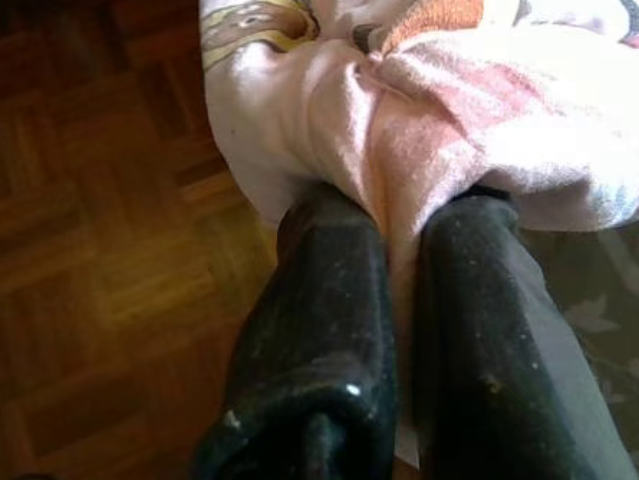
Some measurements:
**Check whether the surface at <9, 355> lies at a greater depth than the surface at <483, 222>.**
yes

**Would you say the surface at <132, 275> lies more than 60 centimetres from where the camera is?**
yes

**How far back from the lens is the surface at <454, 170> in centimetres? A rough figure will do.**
7 centimetres

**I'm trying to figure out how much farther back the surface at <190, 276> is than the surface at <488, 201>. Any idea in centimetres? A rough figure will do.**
73 centimetres

